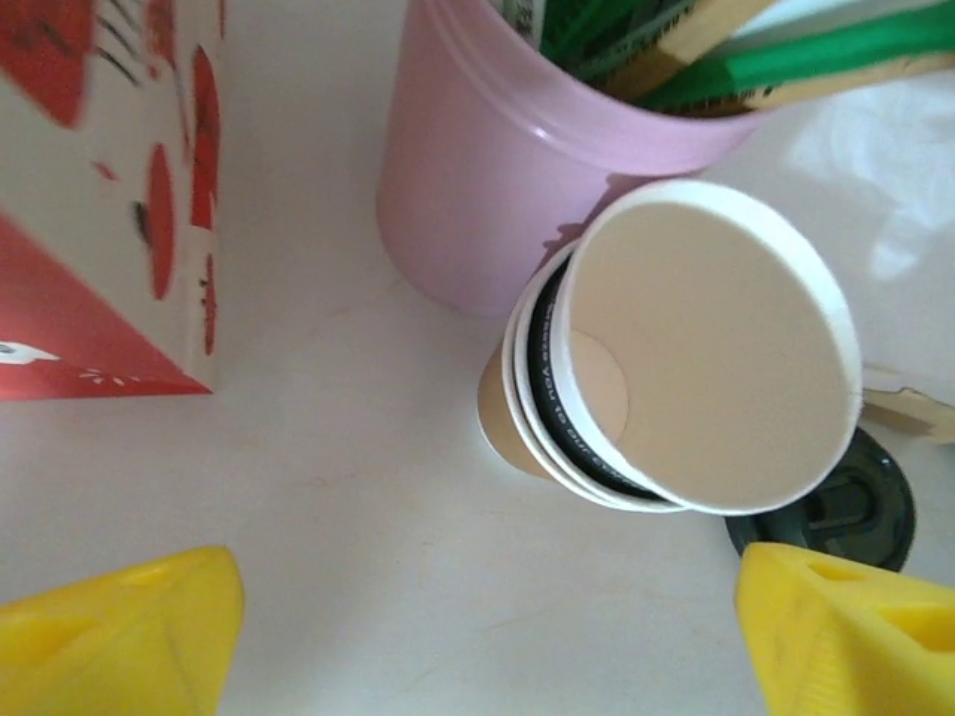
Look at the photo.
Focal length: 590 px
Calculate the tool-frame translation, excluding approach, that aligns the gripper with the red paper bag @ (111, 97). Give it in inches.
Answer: Move 2.8 in left and 2.7 in up.
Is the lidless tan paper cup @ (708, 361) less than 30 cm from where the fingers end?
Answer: Yes.
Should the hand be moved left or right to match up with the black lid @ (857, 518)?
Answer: That's right.
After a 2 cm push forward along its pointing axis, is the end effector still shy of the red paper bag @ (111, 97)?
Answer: Yes.
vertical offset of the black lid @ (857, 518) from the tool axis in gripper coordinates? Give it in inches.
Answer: You'd move 4.5 in down.
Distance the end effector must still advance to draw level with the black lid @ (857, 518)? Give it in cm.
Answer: About 14.4 cm.
